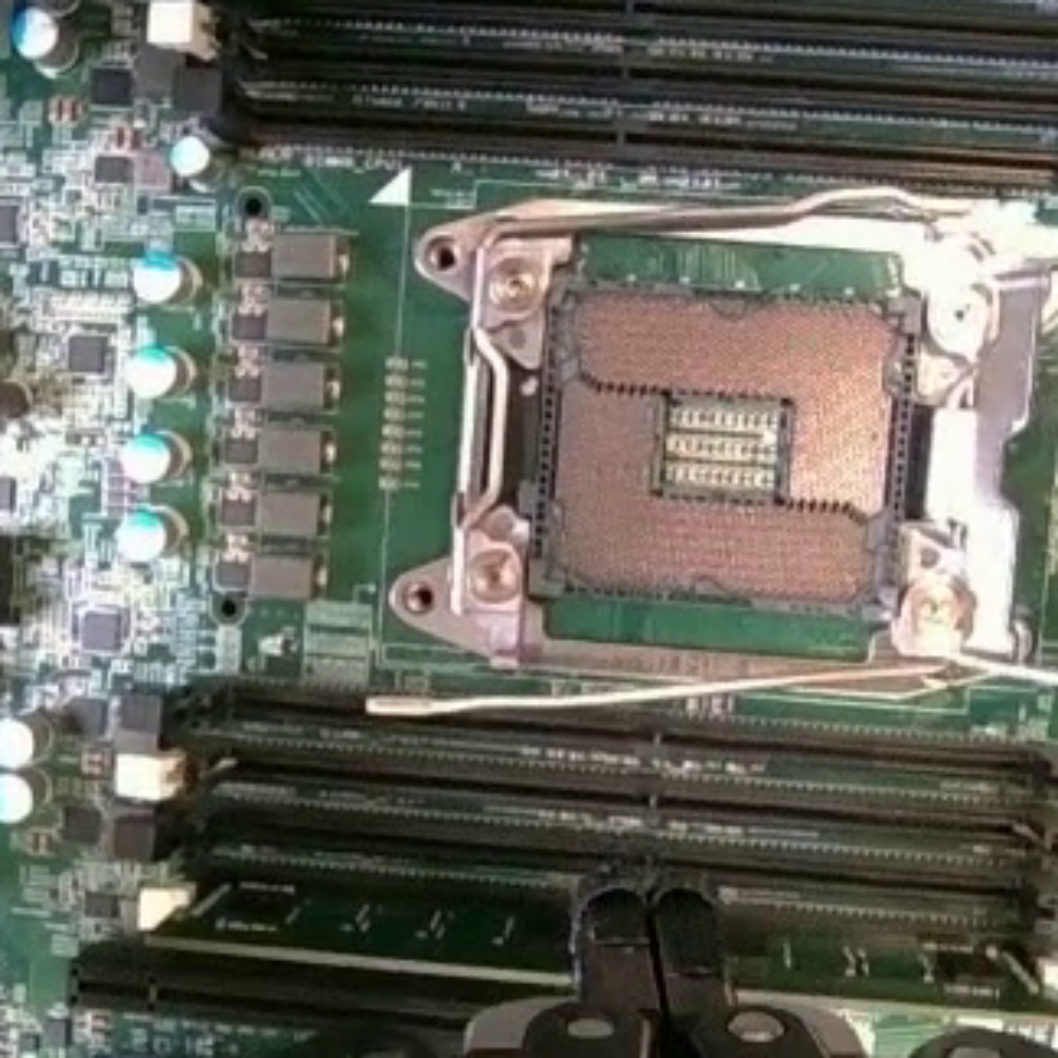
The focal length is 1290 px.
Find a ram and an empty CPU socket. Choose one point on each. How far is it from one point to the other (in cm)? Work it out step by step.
Ram: pixel (347, 925), depth ≈ 19.4 cm
Empty CPU socket: pixel (700, 442), depth ≈ 20.7 cm
Offset across the image ≈ 9.2 cm
Depth offset = 20.7 - 19.4 = 1.3 cm
Distance = √(offset across the image² + depth offset²) = √(9.2² + 1.3²) = 9.3 cm
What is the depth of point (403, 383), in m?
0.210
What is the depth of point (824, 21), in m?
0.201
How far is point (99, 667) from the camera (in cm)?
21.6
